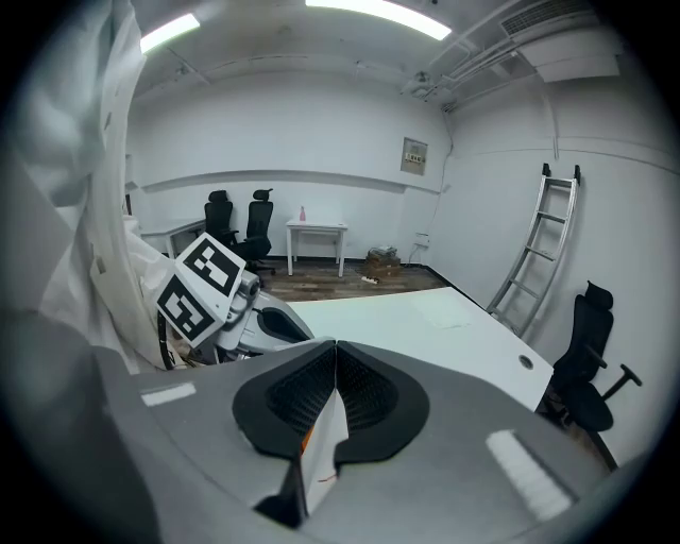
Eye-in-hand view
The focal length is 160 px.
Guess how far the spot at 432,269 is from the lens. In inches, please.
100.6

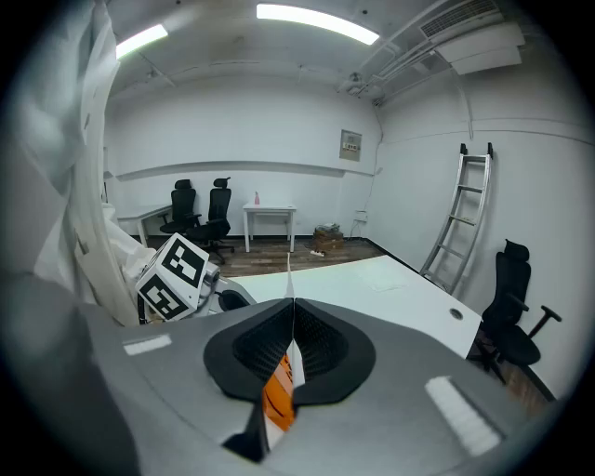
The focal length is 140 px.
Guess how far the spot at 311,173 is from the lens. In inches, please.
90.0

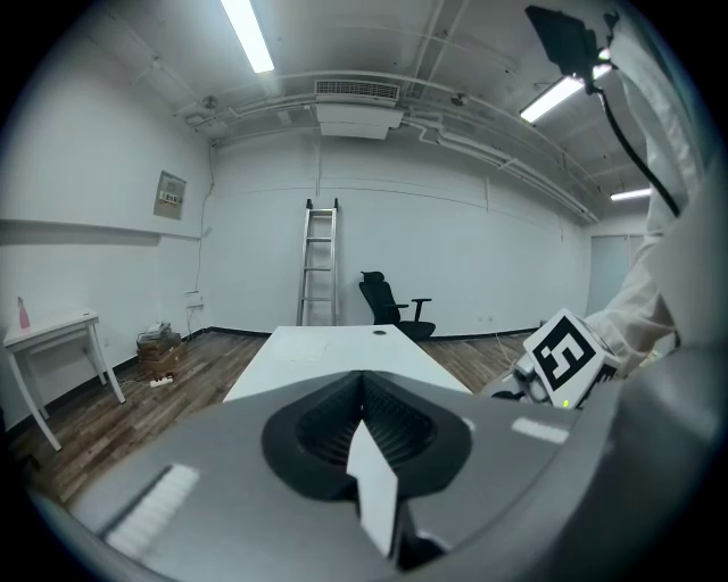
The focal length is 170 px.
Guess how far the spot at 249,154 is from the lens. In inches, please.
68.9

